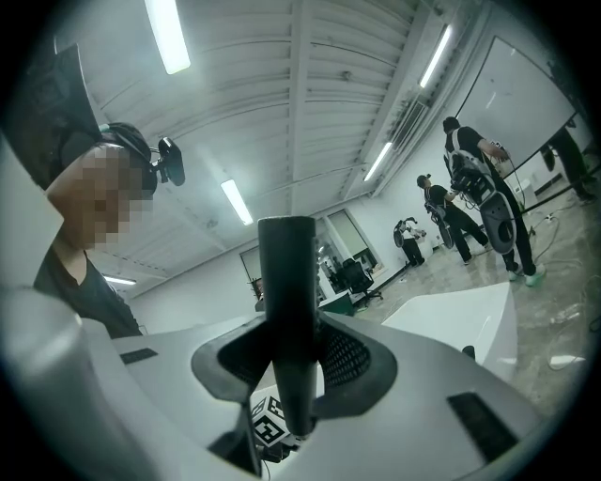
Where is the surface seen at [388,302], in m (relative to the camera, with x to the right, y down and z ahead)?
(1.727, 1.141, 2.334)

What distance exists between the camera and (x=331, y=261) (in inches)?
150.00

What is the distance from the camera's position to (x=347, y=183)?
344.3 centimetres

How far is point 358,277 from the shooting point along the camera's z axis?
126.33 inches

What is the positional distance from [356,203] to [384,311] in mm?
3281

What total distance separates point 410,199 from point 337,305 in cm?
350.0

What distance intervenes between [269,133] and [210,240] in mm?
2188

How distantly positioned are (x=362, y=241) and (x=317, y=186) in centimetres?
212.3

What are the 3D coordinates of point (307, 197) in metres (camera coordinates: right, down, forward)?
(0.226, -1.077, 3.315)

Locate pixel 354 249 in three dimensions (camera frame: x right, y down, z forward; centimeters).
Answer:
(161.1, 19.8, 389.0)

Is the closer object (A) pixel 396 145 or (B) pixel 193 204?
(B) pixel 193 204

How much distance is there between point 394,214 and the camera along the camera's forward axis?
4059 millimetres

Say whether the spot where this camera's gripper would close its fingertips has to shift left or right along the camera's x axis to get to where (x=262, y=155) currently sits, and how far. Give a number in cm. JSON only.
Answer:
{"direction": "left", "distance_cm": 49.7}

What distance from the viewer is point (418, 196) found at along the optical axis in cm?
303.2

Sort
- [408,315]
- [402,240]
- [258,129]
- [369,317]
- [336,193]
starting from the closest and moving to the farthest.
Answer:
[408,315], [258,129], [369,317], [402,240], [336,193]

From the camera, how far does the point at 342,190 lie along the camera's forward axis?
375.3 centimetres

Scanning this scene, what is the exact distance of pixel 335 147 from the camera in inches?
88.49

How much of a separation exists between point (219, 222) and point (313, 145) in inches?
87.44

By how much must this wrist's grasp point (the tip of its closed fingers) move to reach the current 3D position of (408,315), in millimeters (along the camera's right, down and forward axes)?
(812, 480, 711)

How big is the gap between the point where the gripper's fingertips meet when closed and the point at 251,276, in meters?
3.60

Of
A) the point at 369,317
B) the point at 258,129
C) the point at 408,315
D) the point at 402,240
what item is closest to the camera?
the point at 408,315

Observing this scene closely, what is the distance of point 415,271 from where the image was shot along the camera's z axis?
2.80 meters

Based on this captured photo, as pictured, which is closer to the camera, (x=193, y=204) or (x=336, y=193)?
(x=193, y=204)

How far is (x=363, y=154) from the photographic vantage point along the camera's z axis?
255.8 centimetres

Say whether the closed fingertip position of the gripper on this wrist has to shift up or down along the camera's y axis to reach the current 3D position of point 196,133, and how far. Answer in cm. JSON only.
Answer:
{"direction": "up", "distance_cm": 121.0}

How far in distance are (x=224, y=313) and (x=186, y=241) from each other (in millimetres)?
1864

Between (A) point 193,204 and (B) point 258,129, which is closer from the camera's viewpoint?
(B) point 258,129
